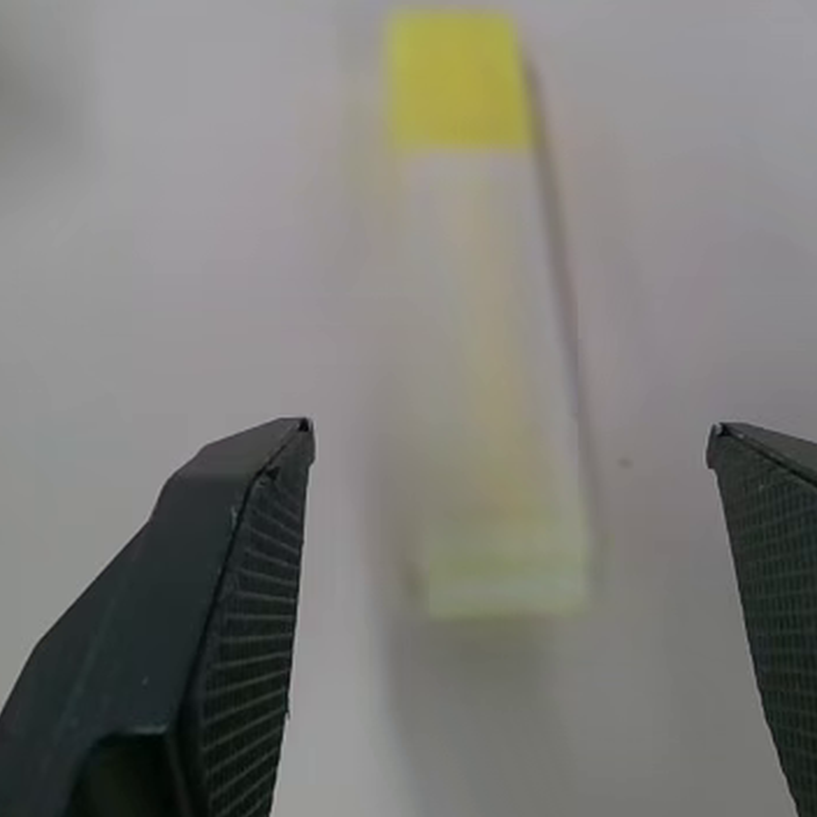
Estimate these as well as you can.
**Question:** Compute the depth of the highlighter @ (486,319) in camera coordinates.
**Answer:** 154 millimeters

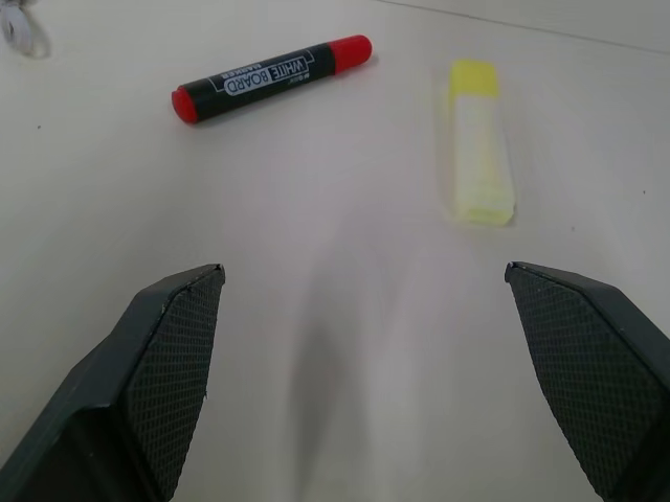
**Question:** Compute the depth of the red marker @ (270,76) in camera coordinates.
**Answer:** 214 millimeters

